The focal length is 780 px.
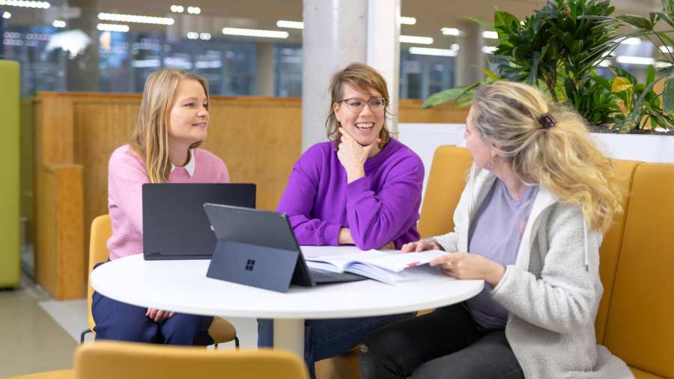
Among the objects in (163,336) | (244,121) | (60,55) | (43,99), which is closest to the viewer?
(163,336)

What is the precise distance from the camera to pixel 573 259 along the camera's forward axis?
176cm

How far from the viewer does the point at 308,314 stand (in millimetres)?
1466

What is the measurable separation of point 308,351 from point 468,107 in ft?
13.9

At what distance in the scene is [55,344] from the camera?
13.1 feet

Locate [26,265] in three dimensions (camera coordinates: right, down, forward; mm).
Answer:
(-2291, 561, 5738)

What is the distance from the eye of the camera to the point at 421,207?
3.19 metres

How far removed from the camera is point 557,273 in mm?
1774

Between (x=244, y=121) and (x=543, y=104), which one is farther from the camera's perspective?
(x=244, y=121)

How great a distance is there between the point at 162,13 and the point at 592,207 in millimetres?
9057

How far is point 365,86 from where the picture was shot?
8.05ft

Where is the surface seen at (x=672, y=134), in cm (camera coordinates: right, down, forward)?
(113, -18, 261)

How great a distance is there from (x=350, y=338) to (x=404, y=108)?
4.12 metres

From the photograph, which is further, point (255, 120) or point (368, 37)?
point (255, 120)

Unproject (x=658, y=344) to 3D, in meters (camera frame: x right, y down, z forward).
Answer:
(0.87, 0.42, 2.10)

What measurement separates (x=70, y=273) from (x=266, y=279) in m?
3.61

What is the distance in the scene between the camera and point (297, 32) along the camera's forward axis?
10656mm

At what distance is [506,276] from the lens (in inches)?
69.0

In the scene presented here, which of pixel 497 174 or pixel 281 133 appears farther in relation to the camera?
pixel 281 133

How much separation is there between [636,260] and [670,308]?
0.17 metres

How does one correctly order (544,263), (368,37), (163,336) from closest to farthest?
(544,263), (163,336), (368,37)

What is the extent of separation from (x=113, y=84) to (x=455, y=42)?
4.27 meters

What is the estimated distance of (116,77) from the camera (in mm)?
9305
